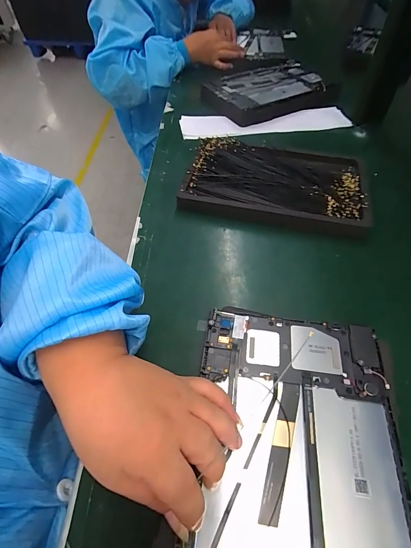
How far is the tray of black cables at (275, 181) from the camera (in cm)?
42.7
